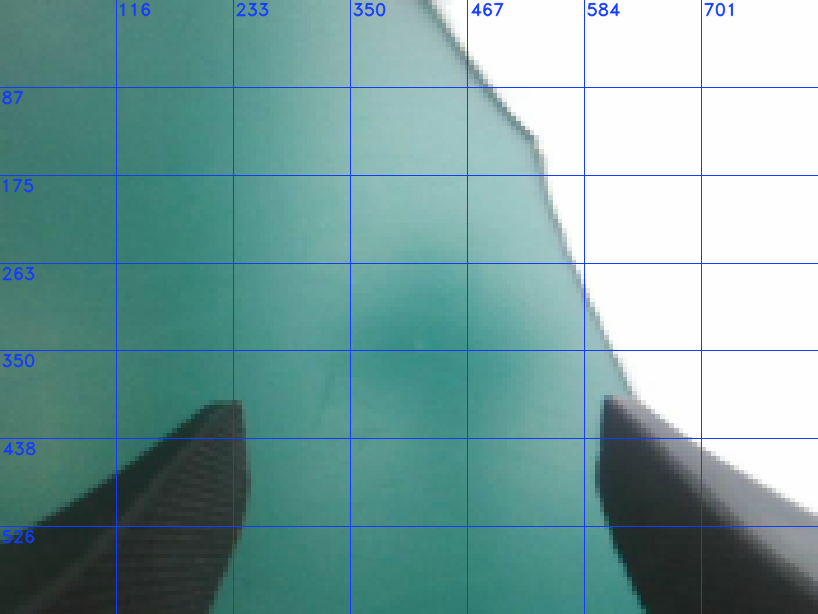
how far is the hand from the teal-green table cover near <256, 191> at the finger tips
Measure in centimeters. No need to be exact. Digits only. 15
